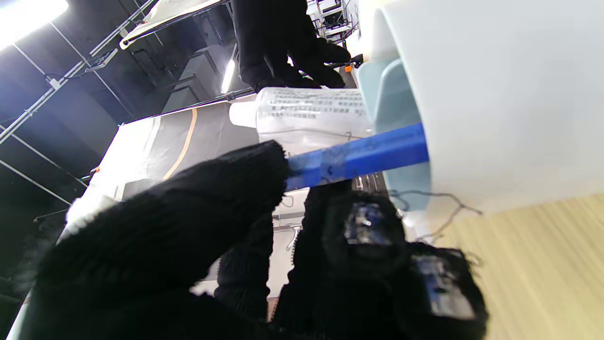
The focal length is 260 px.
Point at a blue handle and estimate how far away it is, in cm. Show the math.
Location: (395, 149)
Edge pixels: (351, 142), (358, 175)
Size in the image = √((358 − 351)² + (175 − 142)²) = 34 px
True size ≈ 1.4 cm
Distance = focal length × true size ÷ size in the image = 260 × 1.4 ÷ 34 = 10.7 cm
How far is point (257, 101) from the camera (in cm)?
16.0
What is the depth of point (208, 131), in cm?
91.5
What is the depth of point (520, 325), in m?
0.24
